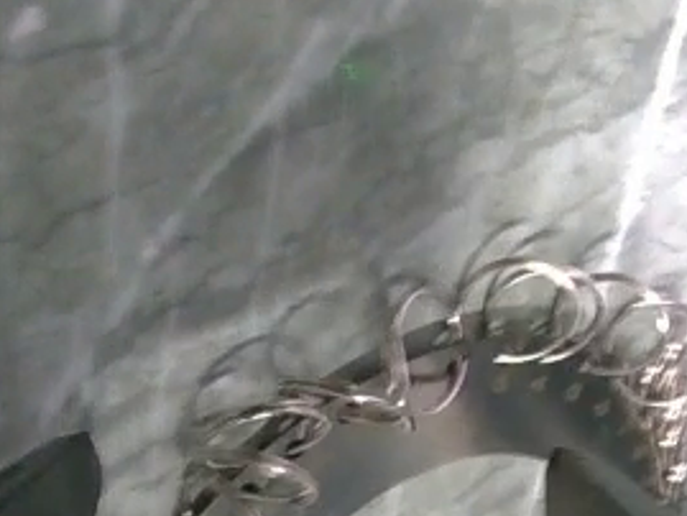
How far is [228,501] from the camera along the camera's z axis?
17.8 centimetres

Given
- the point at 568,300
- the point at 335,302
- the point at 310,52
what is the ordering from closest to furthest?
the point at 310,52 < the point at 335,302 < the point at 568,300

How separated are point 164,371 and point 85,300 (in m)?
0.02

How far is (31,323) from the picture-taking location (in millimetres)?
145

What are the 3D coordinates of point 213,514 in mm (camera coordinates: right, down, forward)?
(-23, 46, 177)

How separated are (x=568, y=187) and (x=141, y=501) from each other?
0.316 feet

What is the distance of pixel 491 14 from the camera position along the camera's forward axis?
16.4cm

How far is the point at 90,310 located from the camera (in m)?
0.15

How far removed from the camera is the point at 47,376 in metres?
0.15

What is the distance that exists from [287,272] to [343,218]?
0.01 m

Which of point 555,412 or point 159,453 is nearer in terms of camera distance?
point 159,453

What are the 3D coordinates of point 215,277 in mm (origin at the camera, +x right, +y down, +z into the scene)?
(-20, 3, 158)

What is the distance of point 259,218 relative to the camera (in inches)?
6.19

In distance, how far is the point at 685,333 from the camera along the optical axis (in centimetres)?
22.7

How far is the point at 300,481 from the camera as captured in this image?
0.606 feet

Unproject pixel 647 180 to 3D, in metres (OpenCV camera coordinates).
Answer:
(0.060, -0.015, 0.199)

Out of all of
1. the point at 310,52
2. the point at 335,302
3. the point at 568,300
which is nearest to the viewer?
the point at 310,52

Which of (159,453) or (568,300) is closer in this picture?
(159,453)

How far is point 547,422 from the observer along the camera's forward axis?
0.21 m

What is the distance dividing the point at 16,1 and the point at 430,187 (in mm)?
74

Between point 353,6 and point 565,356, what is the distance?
0.307 ft

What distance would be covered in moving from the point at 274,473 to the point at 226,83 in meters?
0.07

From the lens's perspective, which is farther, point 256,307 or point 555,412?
point 555,412
